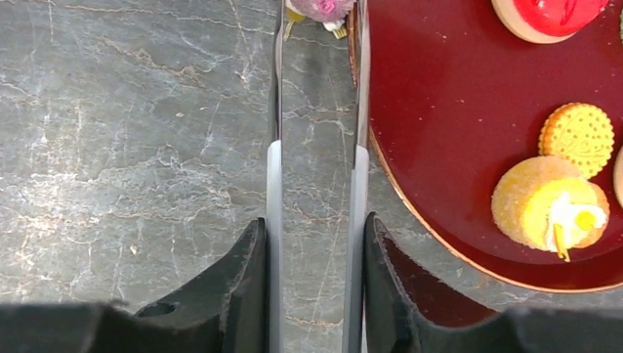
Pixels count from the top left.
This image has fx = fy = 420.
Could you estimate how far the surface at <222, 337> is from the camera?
0.072 meters.
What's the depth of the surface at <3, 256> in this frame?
0.212 meters.
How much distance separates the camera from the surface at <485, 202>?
0.256 meters.
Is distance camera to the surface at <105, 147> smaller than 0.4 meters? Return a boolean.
True
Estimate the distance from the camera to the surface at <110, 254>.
0.221 meters.
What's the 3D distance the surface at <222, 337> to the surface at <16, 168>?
0.191 meters.
